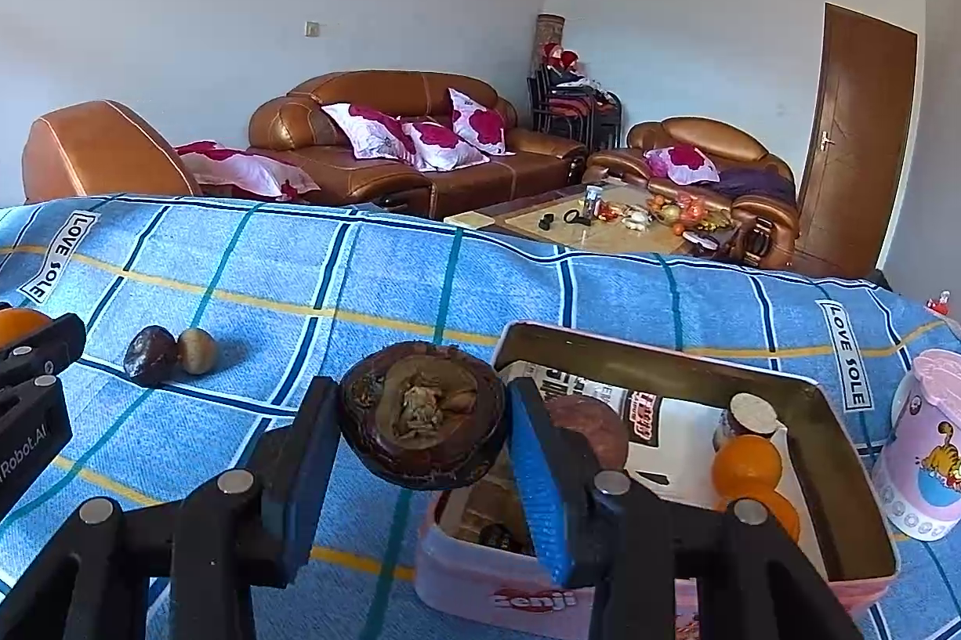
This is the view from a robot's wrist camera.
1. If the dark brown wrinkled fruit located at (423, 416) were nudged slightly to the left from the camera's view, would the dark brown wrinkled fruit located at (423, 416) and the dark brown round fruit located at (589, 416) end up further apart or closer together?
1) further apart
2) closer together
1)
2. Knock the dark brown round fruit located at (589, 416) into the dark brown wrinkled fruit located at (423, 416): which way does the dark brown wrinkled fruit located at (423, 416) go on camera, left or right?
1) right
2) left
2)
